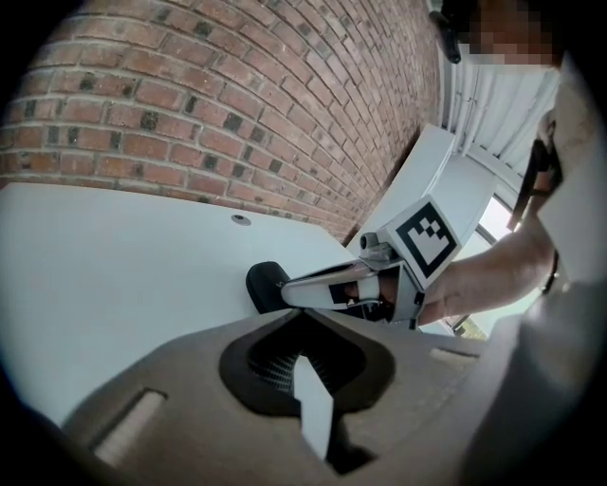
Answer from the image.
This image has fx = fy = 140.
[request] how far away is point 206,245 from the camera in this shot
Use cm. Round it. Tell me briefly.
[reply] About 24 cm.
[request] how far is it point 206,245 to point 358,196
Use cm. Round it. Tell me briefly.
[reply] They're about 94 cm apart.
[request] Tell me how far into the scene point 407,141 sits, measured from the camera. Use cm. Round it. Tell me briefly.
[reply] Around 88 cm.
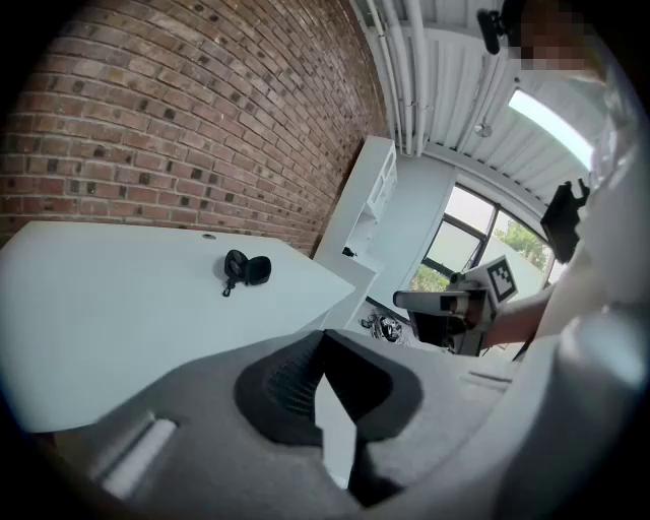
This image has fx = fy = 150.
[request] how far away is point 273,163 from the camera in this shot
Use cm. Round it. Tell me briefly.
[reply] About 72 cm.
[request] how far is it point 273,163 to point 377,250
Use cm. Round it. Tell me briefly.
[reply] They're about 210 cm apart.
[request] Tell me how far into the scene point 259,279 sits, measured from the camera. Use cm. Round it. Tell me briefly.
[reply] Around 40 cm.
